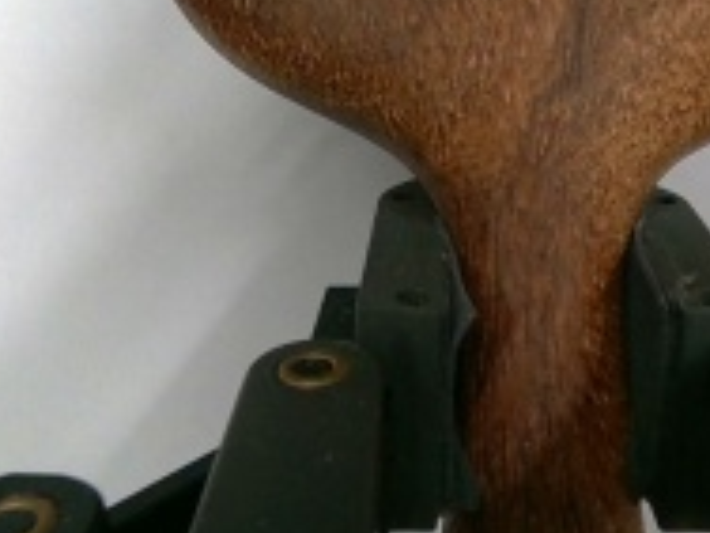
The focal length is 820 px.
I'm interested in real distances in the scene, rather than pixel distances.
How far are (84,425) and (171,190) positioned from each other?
0.039 meters

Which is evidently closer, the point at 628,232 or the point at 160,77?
the point at 628,232

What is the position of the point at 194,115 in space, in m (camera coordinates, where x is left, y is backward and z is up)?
(0.026, -0.142, 0.025)

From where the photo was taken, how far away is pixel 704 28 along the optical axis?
8.1 centimetres

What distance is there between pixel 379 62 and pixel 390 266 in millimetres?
21

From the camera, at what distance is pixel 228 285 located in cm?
13.7

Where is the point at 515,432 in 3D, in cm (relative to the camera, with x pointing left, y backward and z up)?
(-1.7, -8.4, -1.7)

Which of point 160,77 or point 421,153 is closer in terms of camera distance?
point 421,153

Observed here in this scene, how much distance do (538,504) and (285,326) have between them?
0.213ft

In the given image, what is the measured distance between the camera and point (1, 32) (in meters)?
0.145

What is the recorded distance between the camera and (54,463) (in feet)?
0.442

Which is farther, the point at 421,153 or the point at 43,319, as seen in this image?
the point at 43,319

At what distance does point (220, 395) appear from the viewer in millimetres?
135

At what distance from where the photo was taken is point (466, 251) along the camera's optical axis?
9.0 centimetres

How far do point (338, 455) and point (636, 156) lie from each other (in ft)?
0.150

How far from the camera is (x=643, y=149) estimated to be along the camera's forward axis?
8.4 centimetres

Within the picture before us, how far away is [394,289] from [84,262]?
0.074 meters

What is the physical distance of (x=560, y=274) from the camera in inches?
3.40

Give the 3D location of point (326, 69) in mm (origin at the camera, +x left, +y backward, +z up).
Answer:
(3, -86, 20)

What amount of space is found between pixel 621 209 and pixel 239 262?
70 mm

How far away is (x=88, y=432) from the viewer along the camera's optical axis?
0.135 metres
